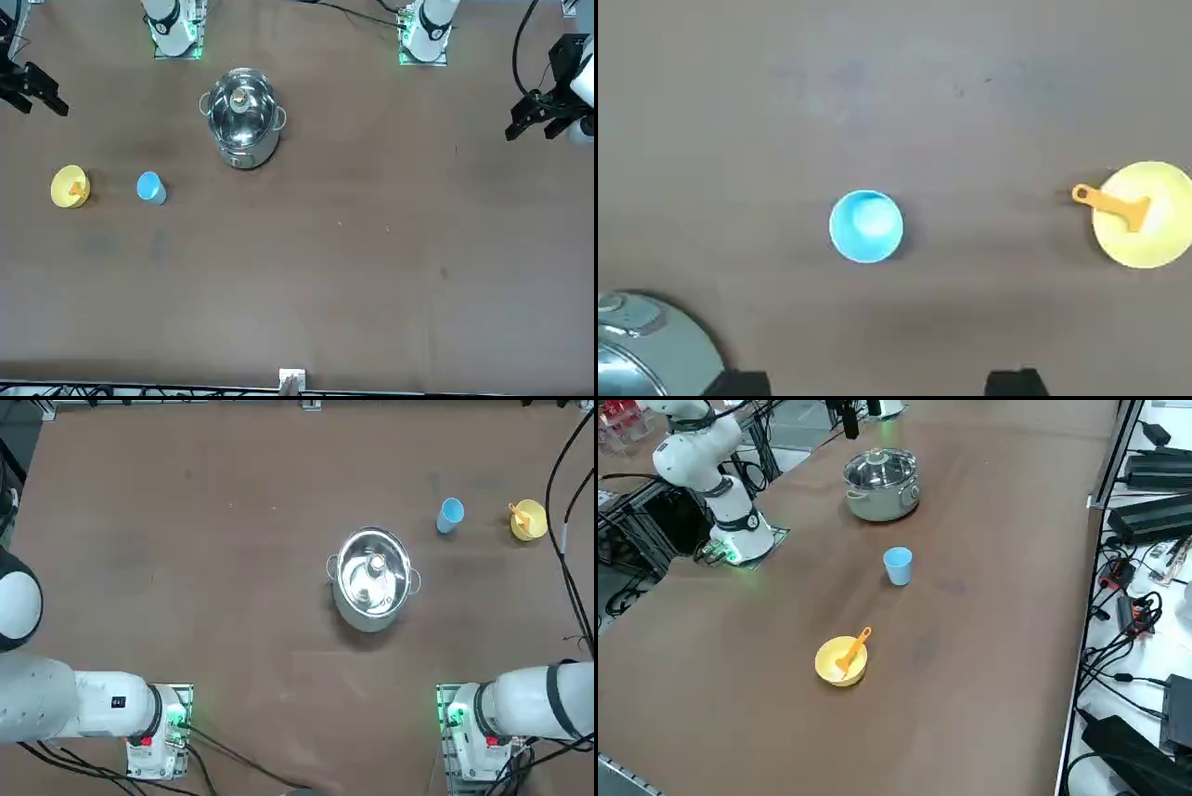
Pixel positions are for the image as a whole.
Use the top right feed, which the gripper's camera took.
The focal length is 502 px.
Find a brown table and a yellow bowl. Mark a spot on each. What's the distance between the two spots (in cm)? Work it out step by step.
Brown table: pixel (924, 13), depth ≈ 56.3 cm
Yellow bowl: pixel (1167, 225), depth ≈ 57.9 cm
Gap in the image plane ≈ 37.2 cm
Depth gap = 57.9 - 56.3 = 1.6 cm
Straight-line distance = √(gap in the image plane² + depth gap²) = √(37.2² + 1.6²) = 37.2 cm
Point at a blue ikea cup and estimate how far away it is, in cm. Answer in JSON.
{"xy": [868, 225], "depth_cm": 59.6}
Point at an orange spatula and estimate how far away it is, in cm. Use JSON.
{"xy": [1113, 203], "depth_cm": 55.8}
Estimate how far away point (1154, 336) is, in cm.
61.7
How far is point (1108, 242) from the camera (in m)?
0.578
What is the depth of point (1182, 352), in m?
0.620
